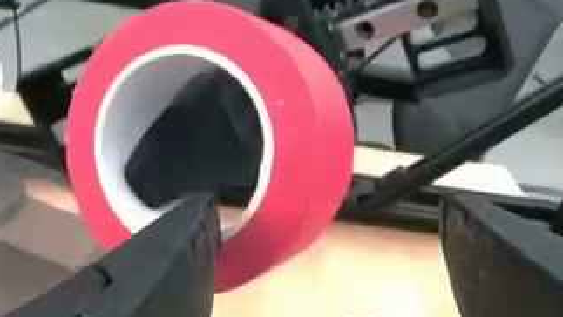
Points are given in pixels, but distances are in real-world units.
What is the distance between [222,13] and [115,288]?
61 millimetres

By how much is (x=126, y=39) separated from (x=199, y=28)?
1.7cm

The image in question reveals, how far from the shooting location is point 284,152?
10.7 centimetres

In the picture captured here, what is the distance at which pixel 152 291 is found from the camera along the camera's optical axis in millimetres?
69

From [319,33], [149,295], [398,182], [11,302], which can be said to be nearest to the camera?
[149,295]

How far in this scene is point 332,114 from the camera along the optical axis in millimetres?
112

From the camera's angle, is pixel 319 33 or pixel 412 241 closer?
pixel 319 33

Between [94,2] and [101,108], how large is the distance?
0.787 meters

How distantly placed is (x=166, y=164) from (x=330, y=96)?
0.048m

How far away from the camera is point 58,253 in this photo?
460mm

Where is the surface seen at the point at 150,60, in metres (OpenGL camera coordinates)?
(-0.027, 0.020, -0.115)

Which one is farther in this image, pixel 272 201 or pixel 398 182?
pixel 398 182

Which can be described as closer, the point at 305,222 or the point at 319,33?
the point at 305,222

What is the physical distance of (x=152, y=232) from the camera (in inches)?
3.40

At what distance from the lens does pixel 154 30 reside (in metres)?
0.113

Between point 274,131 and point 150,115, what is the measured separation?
0.041 metres

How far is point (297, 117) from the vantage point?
0.348ft

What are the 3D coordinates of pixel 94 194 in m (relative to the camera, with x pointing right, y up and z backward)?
(-0.042, -0.008, -0.126)

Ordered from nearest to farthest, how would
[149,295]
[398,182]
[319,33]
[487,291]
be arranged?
[149,295] → [487,291] → [319,33] → [398,182]

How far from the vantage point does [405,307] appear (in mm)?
494

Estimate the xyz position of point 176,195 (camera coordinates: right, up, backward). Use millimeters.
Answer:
(-26, -9, -139)

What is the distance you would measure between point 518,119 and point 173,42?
0.494m

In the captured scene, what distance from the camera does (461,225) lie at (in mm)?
98
